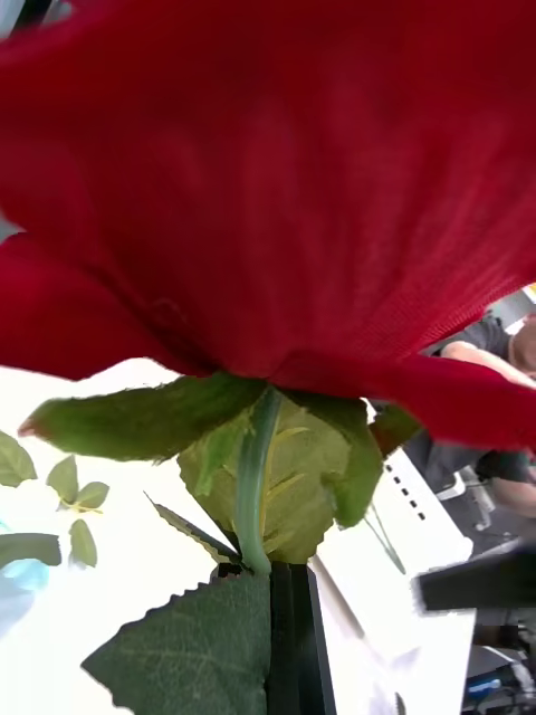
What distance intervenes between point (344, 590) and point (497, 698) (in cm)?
43.0

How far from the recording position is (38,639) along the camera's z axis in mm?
336

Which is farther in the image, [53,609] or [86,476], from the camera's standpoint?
[86,476]

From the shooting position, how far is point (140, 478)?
496 mm

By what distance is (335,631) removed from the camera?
22.07 inches

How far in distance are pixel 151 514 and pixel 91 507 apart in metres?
0.071

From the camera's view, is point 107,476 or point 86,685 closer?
point 86,685

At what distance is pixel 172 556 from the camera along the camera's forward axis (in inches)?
18.20

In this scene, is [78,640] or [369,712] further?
[369,712]

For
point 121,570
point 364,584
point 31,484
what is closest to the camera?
point 31,484

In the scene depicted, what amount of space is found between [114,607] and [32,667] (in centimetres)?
7.7

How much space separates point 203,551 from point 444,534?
47.9cm

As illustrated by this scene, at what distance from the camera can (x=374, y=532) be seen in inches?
30.03

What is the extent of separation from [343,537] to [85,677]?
1.431 feet

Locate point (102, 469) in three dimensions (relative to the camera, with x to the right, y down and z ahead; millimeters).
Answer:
(-175, 120, 469)

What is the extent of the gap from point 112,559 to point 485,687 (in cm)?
74.2

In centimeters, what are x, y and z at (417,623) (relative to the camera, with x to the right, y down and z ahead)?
(20.2, 35.6, 57.9)

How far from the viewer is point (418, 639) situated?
55.7 centimetres

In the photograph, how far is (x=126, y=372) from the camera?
1.917 feet

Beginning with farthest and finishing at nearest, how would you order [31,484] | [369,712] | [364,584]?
[364,584] > [369,712] > [31,484]

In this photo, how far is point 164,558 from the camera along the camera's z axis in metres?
0.455

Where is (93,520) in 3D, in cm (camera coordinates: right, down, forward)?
(-16.9, 15.9, 42.6)

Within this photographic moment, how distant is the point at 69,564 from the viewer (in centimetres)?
38.6
